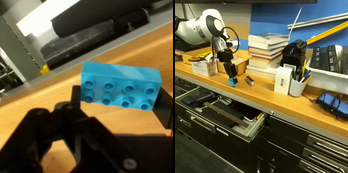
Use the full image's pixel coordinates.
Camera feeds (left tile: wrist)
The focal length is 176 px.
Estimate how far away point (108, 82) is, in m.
0.138
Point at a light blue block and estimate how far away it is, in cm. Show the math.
Location: (118, 84)
Opposite edges: (81, 82), (159, 90)
Apparent span = √((159 - 81)² + (90 - 82)²) = 78 px
True span ≈ 6.2 cm
Distance from the camera = focal length × true span / apparent span = 176 × 6.2 / 78 = 14.0 cm
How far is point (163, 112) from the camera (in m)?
0.142
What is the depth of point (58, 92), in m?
0.216
